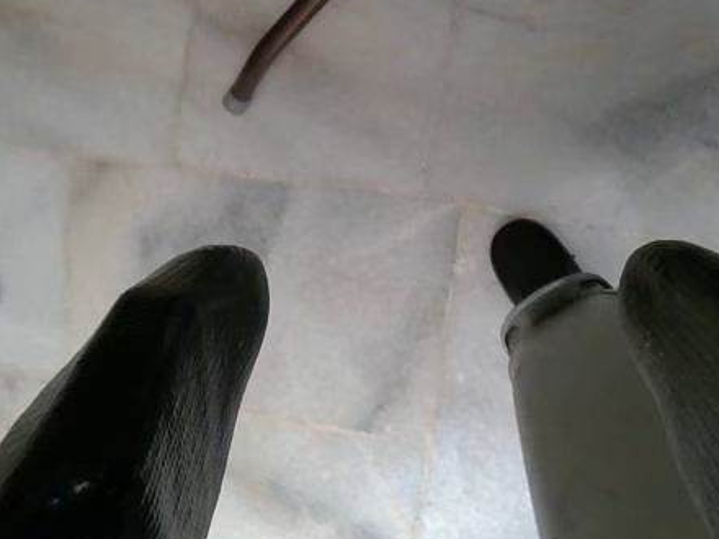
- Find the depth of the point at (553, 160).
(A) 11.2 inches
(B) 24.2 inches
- (B)
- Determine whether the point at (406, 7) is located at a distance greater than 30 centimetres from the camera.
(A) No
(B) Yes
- (B)
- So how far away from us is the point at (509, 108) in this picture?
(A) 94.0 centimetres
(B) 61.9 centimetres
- (B)
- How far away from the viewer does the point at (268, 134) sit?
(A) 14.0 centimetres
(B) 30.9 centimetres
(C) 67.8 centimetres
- (C)
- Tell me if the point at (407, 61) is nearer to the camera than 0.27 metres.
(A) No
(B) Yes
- (A)
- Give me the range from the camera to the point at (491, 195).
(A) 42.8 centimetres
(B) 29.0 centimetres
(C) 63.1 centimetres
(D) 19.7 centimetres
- (C)
